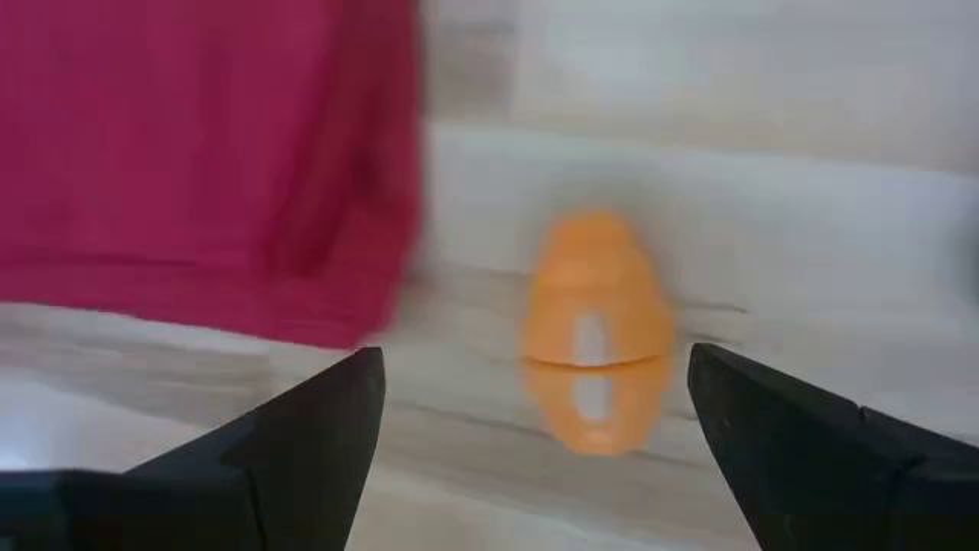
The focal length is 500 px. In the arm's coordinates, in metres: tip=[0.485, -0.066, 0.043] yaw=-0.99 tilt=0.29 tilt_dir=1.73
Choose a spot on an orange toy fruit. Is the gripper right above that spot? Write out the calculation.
Orange toy fruit: pixel (600, 320)
Going straight down, the gripper lands at: (554, 326)
Error right in the image ≈ 0.012 m
Error up in the image ≈ 0.003 m
Image right, in the arm's axes = (cos(yaw), sin(yaw)) = (cos(-0.99), sin(-0.99)) = (0.549, -0.836)
Image up, in the arm's axes = (-sin(yaw), cos(yaw)) = (0.836, 0.549)
Move = error right × image right + error up × image up = 0.012 × (0.549, -0.836) + 0.003 × (0.836, 0.549) = (0.009, -0.008) m
Target = tip + move = (0.485, -0.066) + (0.009, -0.008) = (0.494, -0.074) m
Length of the move = √(0.009² + (-0.008)²) = 0.012 m
Lined up (within 0.02 m)? 0.012 < 0.02, so yes
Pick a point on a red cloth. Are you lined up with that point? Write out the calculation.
Red cloth: pixel (208, 117)
Going straight down, the gripper lands at: (554, 326)
Error right in the image ≈ -0.120 m
Error up in the image ≈ 0.056 m
Image right, in the arm's axes = (cos(yaw), sin(yaw)) = (cos(-0.99), sin(-0.99)) = (0.549, -0.836)
Image up, in the arm's axes = (-sin(yaw), cos(yaw)) = (0.836, 0.549)
Move = error right × image right + error up × image up = -0.120 × (0.549, -0.836) + 0.056 × (0.836, 0.549) = (-0.019, 0.131) m
Target = tip + move = (0.485, -0.066) + (-0.019, 0.131) = (0.466, 0.065) m
Length of the move = √((-0.019)² + 0.131²) = 0.132 m
Lined up (within 0.02 m)? 0.132 ≥ 0.02, so no
